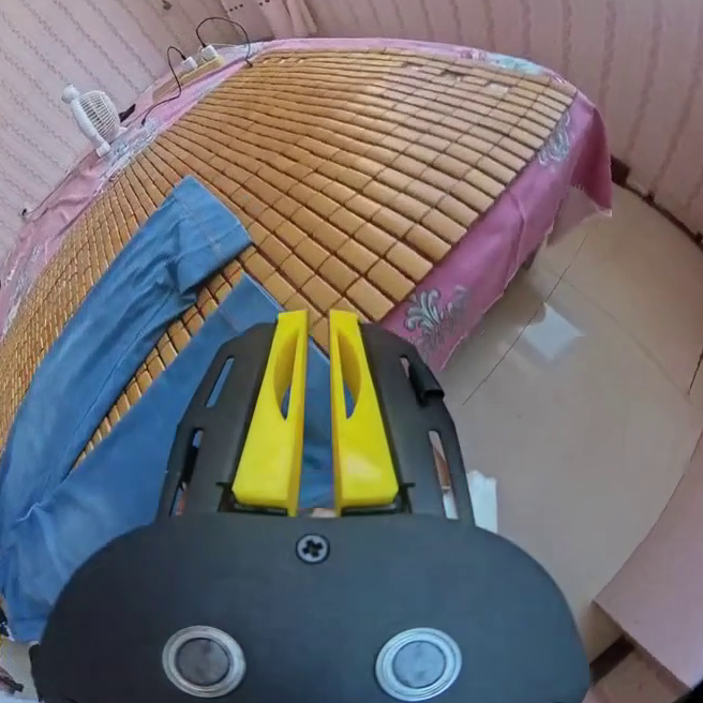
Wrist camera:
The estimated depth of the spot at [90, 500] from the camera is 0.271 m.
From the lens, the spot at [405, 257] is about 0.263 m away.
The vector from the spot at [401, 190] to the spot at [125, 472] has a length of 0.443 m.
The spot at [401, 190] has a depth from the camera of 0.288 m.
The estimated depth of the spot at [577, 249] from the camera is 0.742 m.
